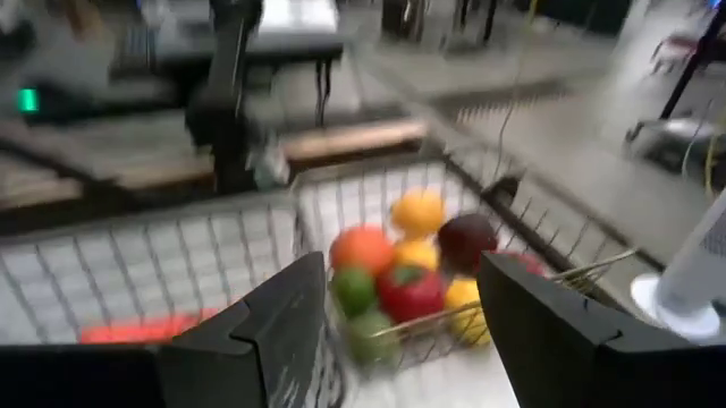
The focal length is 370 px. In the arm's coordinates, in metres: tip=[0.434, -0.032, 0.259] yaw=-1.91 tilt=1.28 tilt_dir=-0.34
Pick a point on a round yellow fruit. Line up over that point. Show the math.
Round yellow fruit: at (416, 253)
Spot straight below the gripper: below the image
Error right in the image ≈ 0.050 m
Error up in the image ≈ 0.233 m
Image right, in the arm's axes = (cos(yaw), sin(yaw)) = (cos(-1.91), sin(-1.91)) = (-0.333, -0.943)
Image up, in the arm's axes = (-sin(yaw), cos(yaw)) = (0.943, -0.333)
Move = error right * image right + error up * image up = 0.050 * (-0.333, -0.943) + 0.233 * (0.943, -0.333) = (0.203, -0.125) m
Target = tip + move = (0.434, -0.032) + (0.203, -0.125) = (0.637, -0.157) m
Length of the move = sqrt(0.203^2 + (-0.125)^2) = 0.238 m
Lined up to begin with (within 0.02 m)? 0.238 >= 0.02, so no
